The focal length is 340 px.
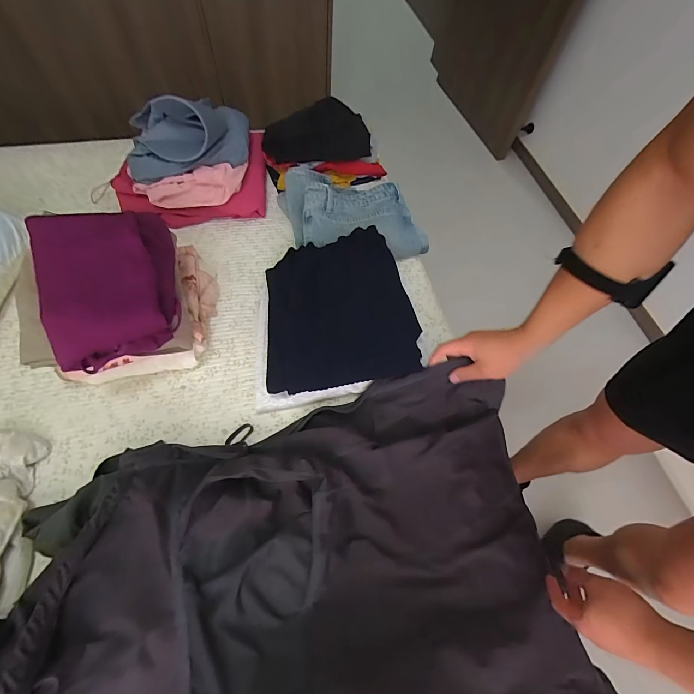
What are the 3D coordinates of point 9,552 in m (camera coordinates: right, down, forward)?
(-0.457, 0.278, 0.467)

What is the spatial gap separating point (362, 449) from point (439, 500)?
146 mm

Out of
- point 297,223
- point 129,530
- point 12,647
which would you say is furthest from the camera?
point 297,223

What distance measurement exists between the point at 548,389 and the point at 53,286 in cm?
107.7

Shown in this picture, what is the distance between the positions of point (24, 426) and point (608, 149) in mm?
1060

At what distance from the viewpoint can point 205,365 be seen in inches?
25.01

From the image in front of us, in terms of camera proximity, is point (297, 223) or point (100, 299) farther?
point (297, 223)

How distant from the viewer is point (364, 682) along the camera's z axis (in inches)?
15.72

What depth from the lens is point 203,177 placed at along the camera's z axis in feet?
2.39

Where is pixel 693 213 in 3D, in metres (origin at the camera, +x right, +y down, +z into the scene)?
(0.338, -0.130, 0.337)

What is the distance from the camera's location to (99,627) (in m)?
0.36

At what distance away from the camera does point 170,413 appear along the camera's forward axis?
0.59 metres

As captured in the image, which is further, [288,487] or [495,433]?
[495,433]

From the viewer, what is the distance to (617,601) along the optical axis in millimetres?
380

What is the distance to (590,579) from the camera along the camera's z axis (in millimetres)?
418

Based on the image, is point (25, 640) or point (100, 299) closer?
point (25, 640)

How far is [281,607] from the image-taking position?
17.58 inches

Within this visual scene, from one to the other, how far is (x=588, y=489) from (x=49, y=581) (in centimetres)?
142.1

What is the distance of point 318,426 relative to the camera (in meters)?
0.58

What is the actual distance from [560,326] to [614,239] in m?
0.12

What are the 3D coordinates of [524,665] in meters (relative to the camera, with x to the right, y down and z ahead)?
(0.229, 0.410, 0.445)

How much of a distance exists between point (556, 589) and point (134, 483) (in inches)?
23.05

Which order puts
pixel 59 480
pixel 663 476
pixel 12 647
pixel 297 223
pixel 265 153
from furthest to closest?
1. pixel 663 476
2. pixel 265 153
3. pixel 297 223
4. pixel 59 480
5. pixel 12 647
